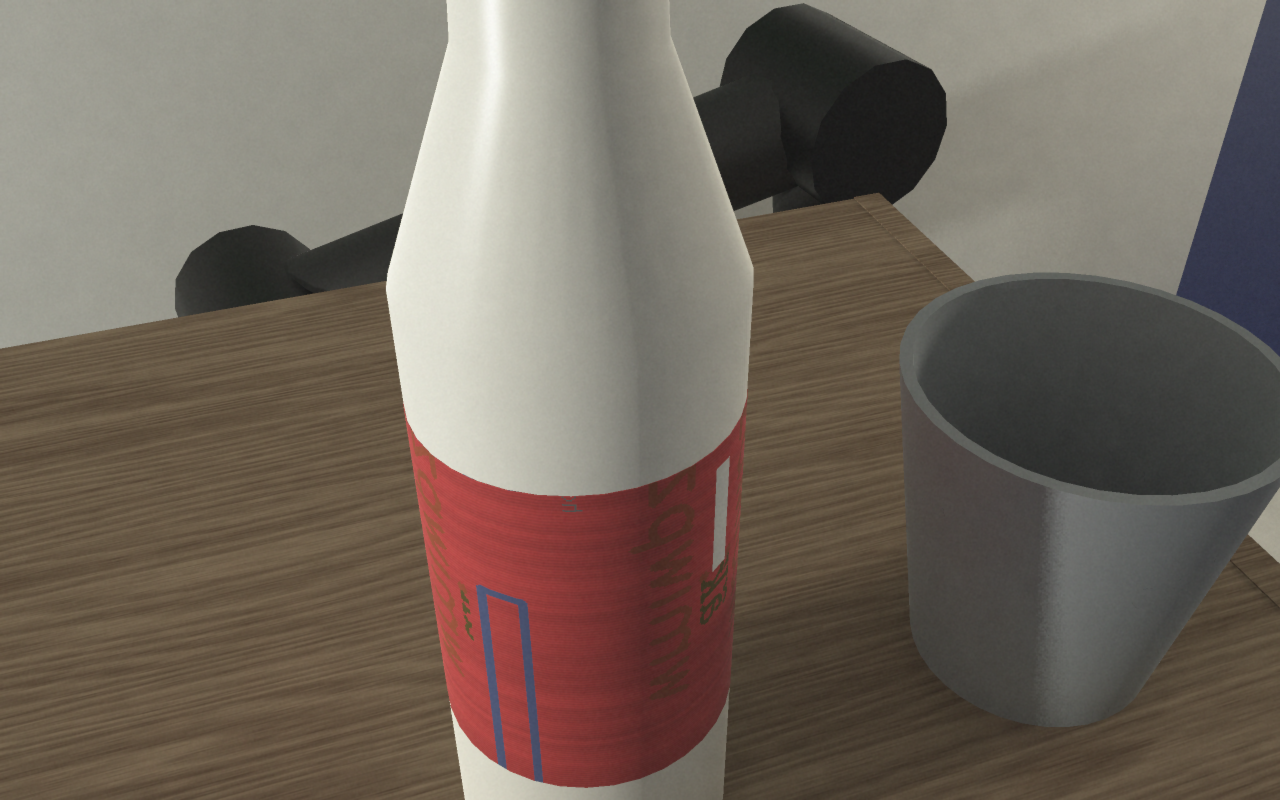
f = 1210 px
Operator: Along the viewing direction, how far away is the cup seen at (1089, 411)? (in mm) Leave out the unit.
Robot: 313
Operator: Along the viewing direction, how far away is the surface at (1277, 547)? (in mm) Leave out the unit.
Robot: 941
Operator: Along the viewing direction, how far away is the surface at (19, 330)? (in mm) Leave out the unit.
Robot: 753
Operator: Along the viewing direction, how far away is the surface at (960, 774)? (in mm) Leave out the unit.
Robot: 283
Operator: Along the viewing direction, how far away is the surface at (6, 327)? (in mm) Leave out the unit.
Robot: 749
